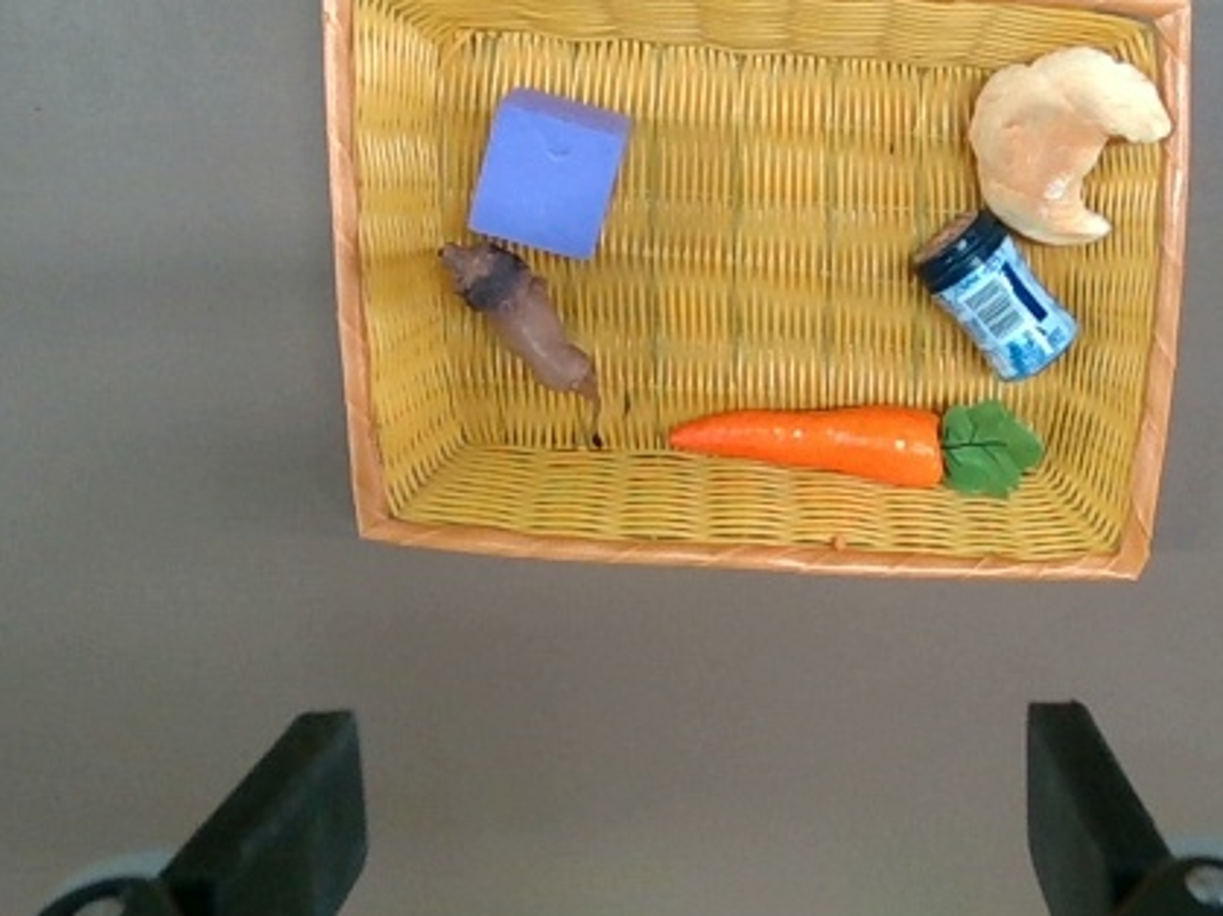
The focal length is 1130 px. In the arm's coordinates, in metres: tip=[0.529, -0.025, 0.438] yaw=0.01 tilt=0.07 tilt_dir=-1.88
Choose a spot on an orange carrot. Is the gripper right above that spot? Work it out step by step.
Orange carrot: pixel (888, 444)
Where the gripper would land: (763, 270)
Offset right in the image ≈ 0.063 m
Offset up in the image ≈ -0.088 m
Image right, in the arm's axes = (cos(yaw), sin(yaw)) = (cos(0.01), sin(0.01)) = (1.000, 0.010)
Image up, in the arm's axes = (-sin(yaw), cos(yaw)) = (-0.010, 1.000)
Move = offset right · image right + offset up · image up = 0.063 · (1.000, 0.010) + (-0.088) · (-0.010, 1.000) = (0.064, -0.087) m
New position = tip + move = (0.529, -0.025) + (0.064, -0.087) = (0.593, -0.112) m
Length of the move = √(0.064² + (-0.087)²) = 0.108 m
Lined up (within 0.02 m)? 0.108 ≥ 0.02, so no
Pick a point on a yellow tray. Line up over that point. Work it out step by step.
Yellow tray: pixel (798, 100)
Where the gripper would land: (763, 270)
Offset right in the image ≈ 0.019 m
Offset up in the image ≈ 0.087 m
Image right, in the arm's axes = (cos(yaw), sin(yaw)) = (cos(0.01), sin(0.01)) = (1.000, 0.010)
Image up, in the arm's axes = (-sin(yaw), cos(yaw)) = (-0.010, 1.000)
Move = offset right · image right + offset up · image up = 0.019 · (1.000, 0.010) + 0.087 · (-0.010, 1.000) = (0.018, 0.087) m
New position = tip + move = (0.529, -0.025) + (0.018, 0.087) = (0.547, 0.062) m
Length of the move = √(0.018² + 0.087²) = 0.089 m
Already lined up (within 0.02 m)? 0.089 ≥ 0.02, so no
